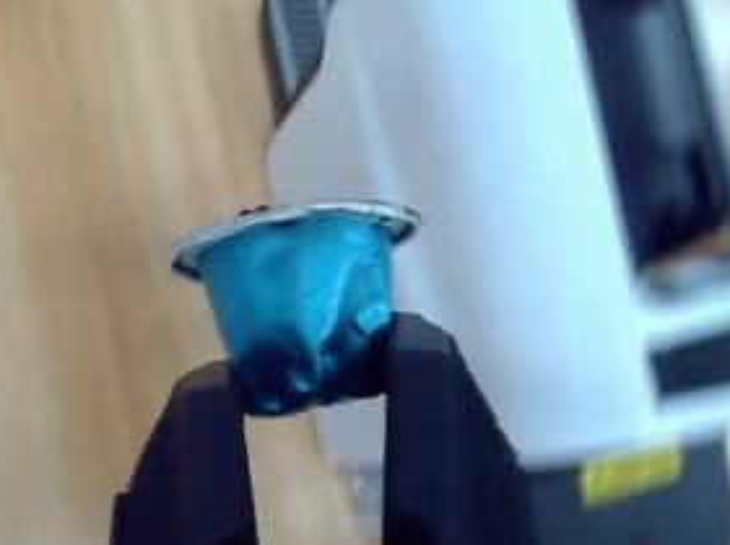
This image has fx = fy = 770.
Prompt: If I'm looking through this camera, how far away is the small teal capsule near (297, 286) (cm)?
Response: Close to 10.9 cm.

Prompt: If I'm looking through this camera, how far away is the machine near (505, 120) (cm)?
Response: Close to 25.5 cm.

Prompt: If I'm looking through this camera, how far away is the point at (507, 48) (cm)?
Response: Close to 25.4 cm.

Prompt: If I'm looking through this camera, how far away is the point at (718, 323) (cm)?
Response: Close to 24.2 cm.

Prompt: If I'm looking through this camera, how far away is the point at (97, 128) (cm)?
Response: Close to 40.0 cm.

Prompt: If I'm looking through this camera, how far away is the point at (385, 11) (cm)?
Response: Close to 29.7 cm.

